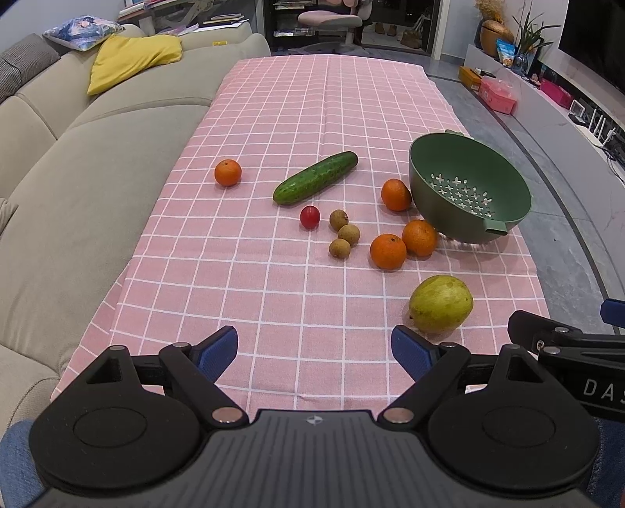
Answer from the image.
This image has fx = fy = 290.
If the image were mirrored left-to-right, which side would the green colander be on relative to the red cherry tomato at [310, 217], left or right?
Options: right | left
left
Using a camera frame where z increases straight out from the lens, is the z value of the yellow-green guava smaller than that of the cucumber?
Options: yes | no
yes
If the robot finishes with the yellow-green guava and moves on to the cucumber, is its sideways motion in the image to the left or right?
Options: right | left
left
If the two objects were actually the same size, which would look bigger in the image, the green colander or the yellow-green guava?
Options: the yellow-green guava | the green colander
the yellow-green guava
If a tracker's offset is estimated x minus true x (rightward positive), and it put the estimate on the red cherry tomato at [310, 217] when the truth was the green colander, is the offset negative or positive?
Options: positive | negative
negative
